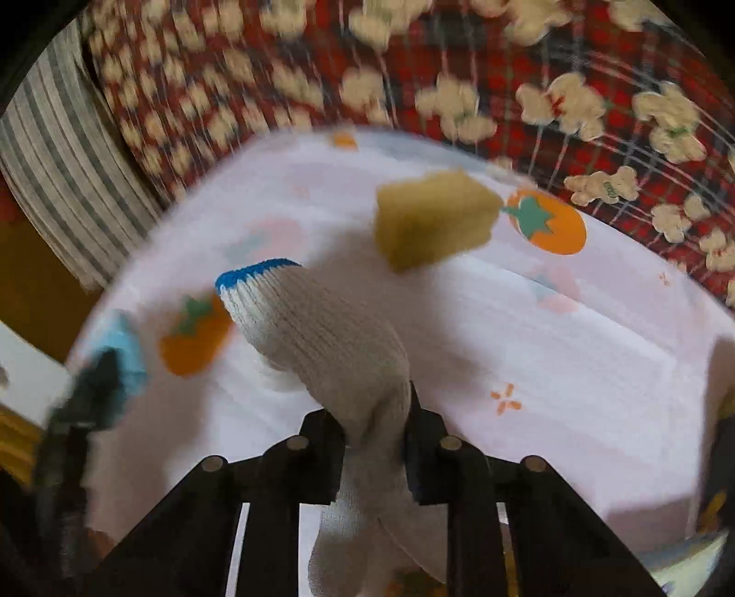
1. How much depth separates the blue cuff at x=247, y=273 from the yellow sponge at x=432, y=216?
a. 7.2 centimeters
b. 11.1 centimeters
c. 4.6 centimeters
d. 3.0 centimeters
a
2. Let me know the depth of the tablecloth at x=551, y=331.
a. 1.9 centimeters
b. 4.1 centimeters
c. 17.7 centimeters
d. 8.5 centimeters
c
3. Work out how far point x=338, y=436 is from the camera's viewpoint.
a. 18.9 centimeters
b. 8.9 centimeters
b
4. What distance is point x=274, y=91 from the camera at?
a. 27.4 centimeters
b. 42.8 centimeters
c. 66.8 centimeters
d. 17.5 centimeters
a
